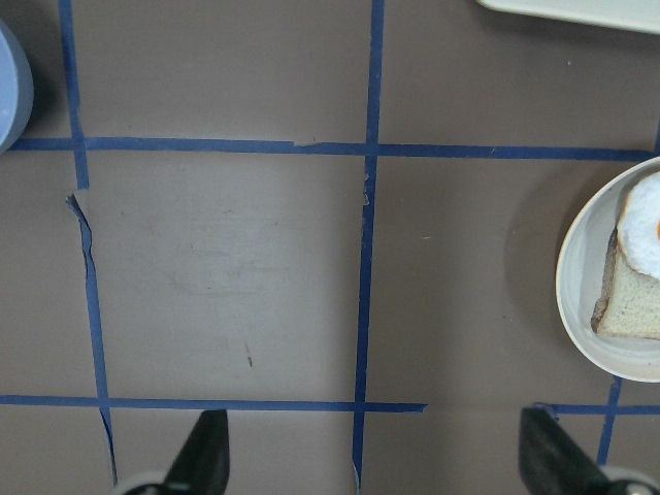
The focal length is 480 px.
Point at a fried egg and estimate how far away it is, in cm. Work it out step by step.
Location: (637, 227)
Opposite edges: (638, 183), (638, 271)
Apparent size = 271 - 183 = 88 px
True size ≈ 7.3 cm
Depth = focal length * true size / apparent size = 480 * 7.3 / 88 = 39.8 cm
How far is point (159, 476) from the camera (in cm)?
46.8
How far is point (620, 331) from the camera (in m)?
0.416
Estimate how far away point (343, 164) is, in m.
0.398
